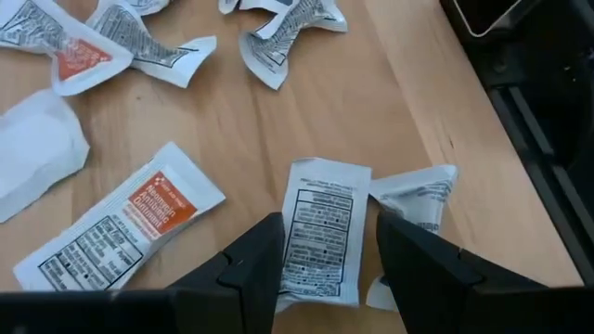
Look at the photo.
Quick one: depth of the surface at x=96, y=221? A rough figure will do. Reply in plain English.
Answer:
From the lens, the surface at x=96, y=221 is about 10cm away.
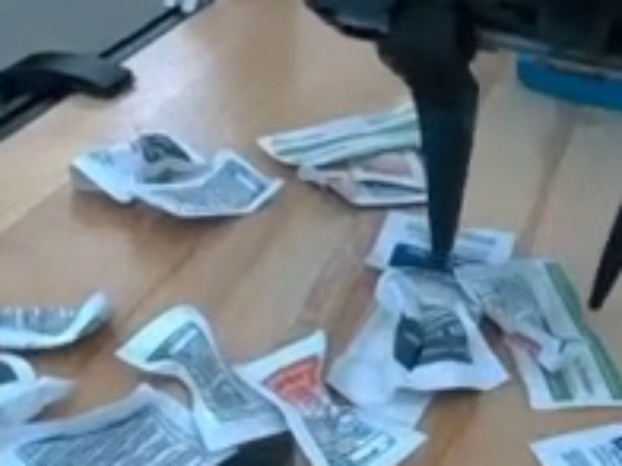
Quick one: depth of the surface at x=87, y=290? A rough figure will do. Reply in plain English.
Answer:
From the lens, the surface at x=87, y=290 is about 36cm away.
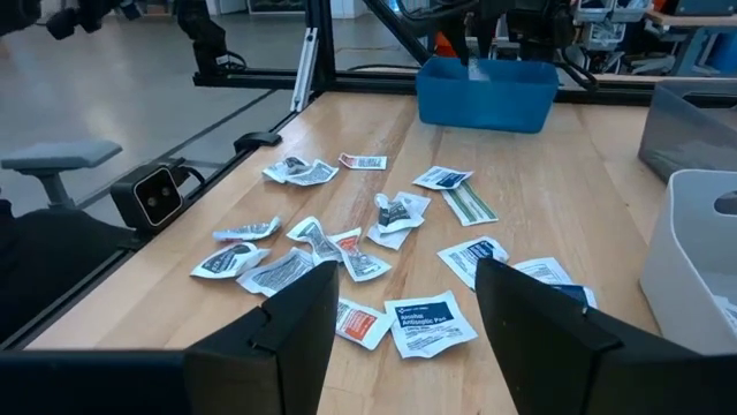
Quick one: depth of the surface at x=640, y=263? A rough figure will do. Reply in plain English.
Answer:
From the lens, the surface at x=640, y=263 is about 29cm away.
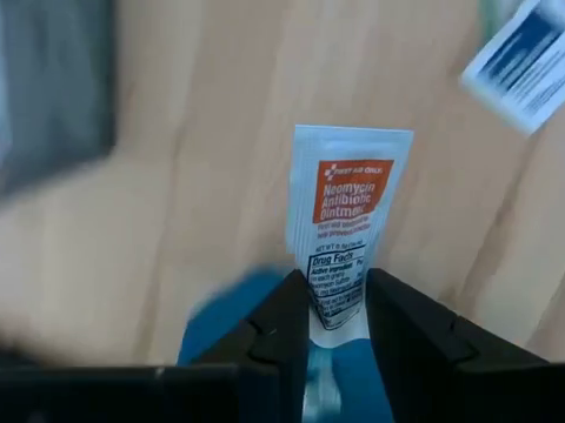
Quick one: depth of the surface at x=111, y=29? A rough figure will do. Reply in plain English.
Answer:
From the lens, the surface at x=111, y=29 is about 22cm away.
